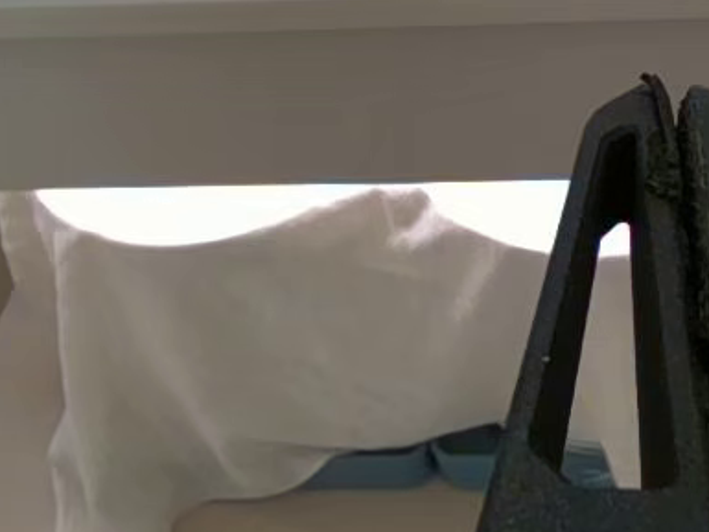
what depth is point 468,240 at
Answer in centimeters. Point 468,240 sits about 68.7 centimeters away.
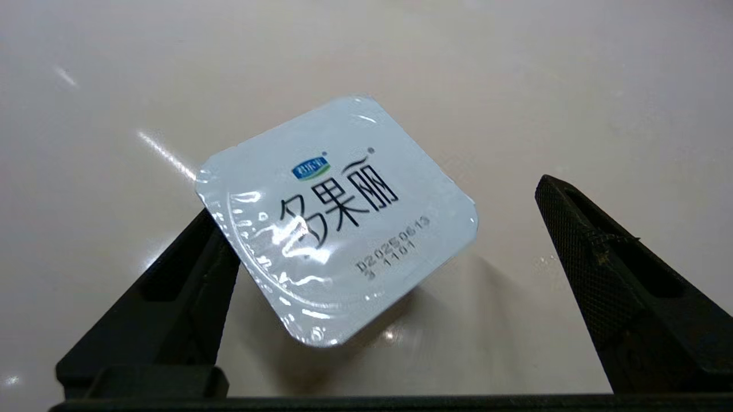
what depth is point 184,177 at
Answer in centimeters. Point 184,177 sits about 18.1 centimeters away.
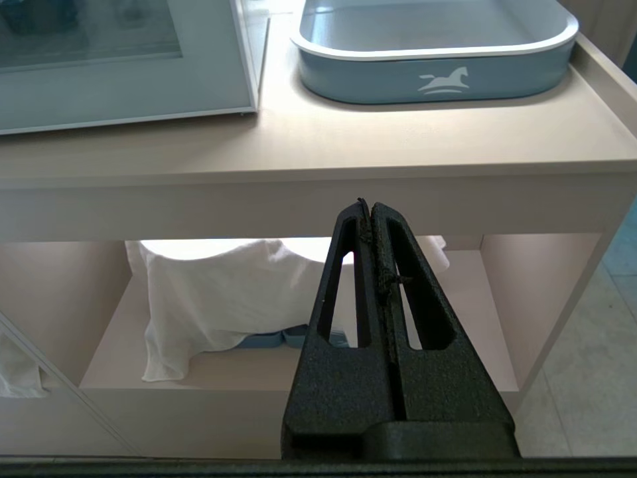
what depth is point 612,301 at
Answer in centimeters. Point 612,301 sits about 133.3 centimeters away.
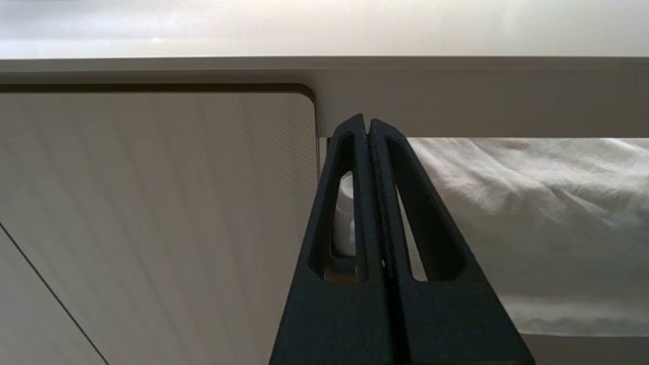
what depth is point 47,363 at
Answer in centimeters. Point 47,363 sits about 95.1 centimeters away.
